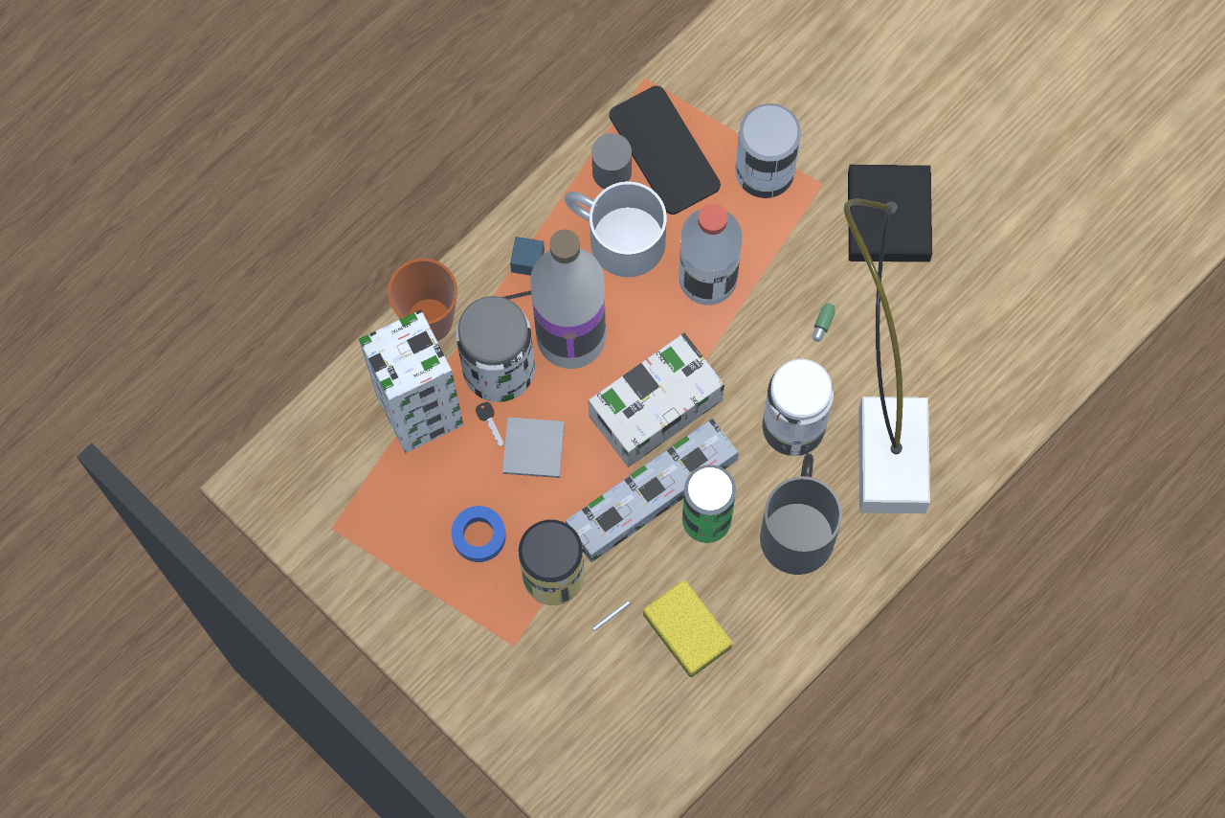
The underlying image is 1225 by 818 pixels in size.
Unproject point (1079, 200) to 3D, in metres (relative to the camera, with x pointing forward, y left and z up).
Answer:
(3.071, -0.516, 0.230)

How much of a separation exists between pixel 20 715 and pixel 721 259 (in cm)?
132.6

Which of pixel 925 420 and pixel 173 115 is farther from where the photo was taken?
pixel 173 115

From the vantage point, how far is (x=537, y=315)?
2900 millimetres

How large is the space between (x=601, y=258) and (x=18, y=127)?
1.248 m

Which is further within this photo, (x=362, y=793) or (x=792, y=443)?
(x=362, y=793)

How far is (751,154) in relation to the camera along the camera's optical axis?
296.2 cm

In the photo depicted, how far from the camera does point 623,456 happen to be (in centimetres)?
297.0

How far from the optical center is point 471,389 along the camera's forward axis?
9.855ft

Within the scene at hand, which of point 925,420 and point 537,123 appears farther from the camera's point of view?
point 537,123

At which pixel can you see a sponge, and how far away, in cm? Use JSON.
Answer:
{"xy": [687, 628], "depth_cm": 291.5}

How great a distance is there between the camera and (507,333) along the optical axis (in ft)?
9.450

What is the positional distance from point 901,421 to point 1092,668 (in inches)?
36.30

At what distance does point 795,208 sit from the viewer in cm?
307.0

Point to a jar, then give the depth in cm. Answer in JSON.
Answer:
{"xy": [797, 407], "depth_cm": 285.1}

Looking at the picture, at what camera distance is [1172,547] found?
3750 millimetres

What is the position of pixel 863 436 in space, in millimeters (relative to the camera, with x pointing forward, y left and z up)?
(2945, -266, -29)

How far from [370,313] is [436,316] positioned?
0.827 metres

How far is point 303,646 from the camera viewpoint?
3.721m
